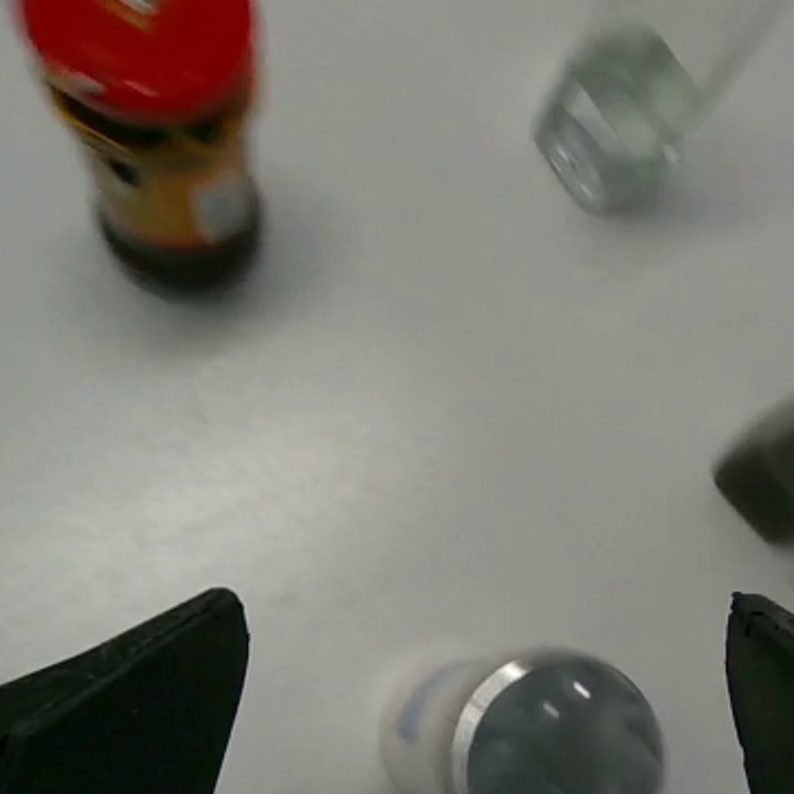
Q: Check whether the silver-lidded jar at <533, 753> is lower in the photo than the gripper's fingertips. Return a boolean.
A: True.
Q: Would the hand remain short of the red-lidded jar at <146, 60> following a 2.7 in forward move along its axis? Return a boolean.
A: True
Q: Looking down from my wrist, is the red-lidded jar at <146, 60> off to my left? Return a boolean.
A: True
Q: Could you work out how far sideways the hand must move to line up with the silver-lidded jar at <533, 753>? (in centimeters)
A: Right by 1.0 cm.
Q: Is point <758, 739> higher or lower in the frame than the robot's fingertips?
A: Lower.
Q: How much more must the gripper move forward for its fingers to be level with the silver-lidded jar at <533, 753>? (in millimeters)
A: 9 mm.
